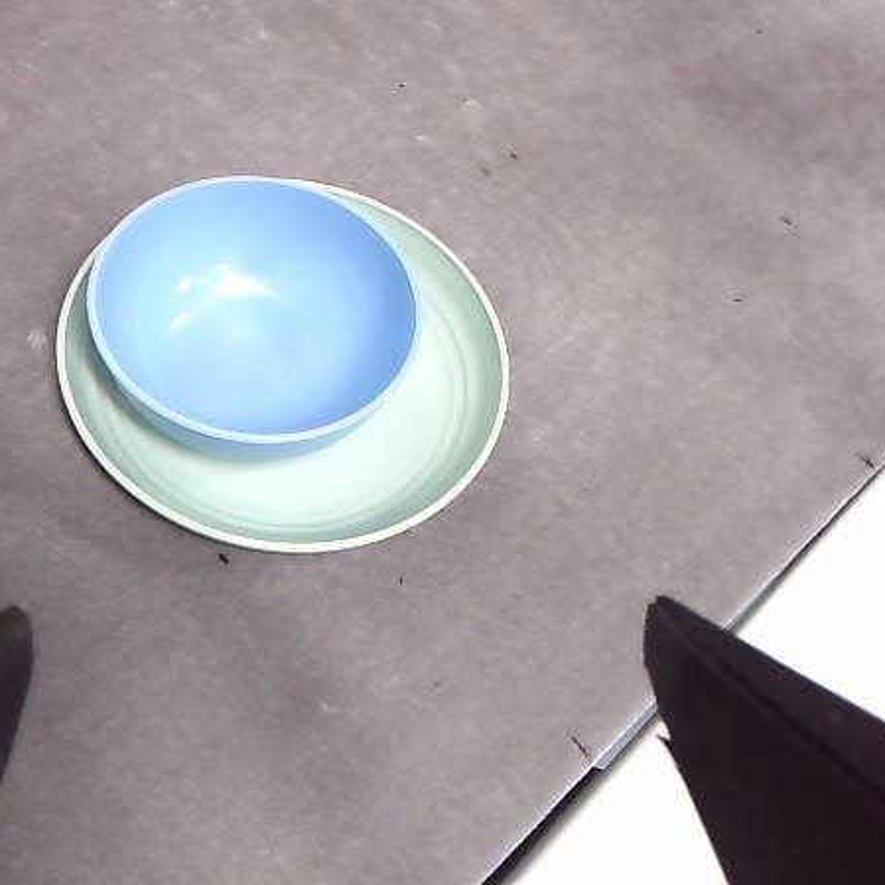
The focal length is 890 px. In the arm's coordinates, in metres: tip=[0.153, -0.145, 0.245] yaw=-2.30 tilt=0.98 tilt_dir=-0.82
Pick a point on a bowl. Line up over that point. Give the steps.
Bowl: pixel (255, 312)
Where the gripper would land: (266, 881)
Offset right in the picture ≈ -0.016 m
Offset up in the picture ≈ 0.237 m
Picture right, in the arm's axes = (cos(yaw), sin(yaw)) = (cos(-2.30), sin(-2.30)) = (-0.666, -0.746)
Picture up, in the arm's axes = (-sin(yaw), cos(yaw)) = (0.746, -0.666)
Move = offset right × picture right + offset up × picture up = -0.016 × (-0.666, -0.746) + 0.237 × (0.746, -0.666) = (0.187, -0.146) m
New position = tip + move = (0.153, -0.145) + (0.187, -0.146) = (0.340, -0.291) m
Distance to move = √(0.187² + (-0.146)²) = 0.237 m
Lined up already (within 0.02 m)? 0.237 ≥ 0.02, so no
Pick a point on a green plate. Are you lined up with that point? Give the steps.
Green plate: pixel (363, 489)
Where the gripper would land: (266, 881)
Offset right in the picture ≈ 0.037 m
Offset up in the picture ≈ 0.152 m
Picture right, in the arm's axes = (cos(yaw), sin(yaw)) = (cos(-2.30), sin(-2.30)) = (-0.666, -0.746)
Picture up, in the arm's axes = (-sin(yaw), cos(yaw)) = (0.746, -0.666)
Move = offset right × picture right + offset up × picture up = 0.037 × (-0.666, -0.746) + 0.152 × (0.746, -0.666) = (0.089, -0.129) m
New position = tip + move = (0.153, -0.145) + (0.089, -0.129) = (0.242, -0.274) m
Distance to move = √(0.089² + (-0.129)²) = 0.157 m
Lined up (within 0.02 m)? 0.157 ≥ 0.02, so no
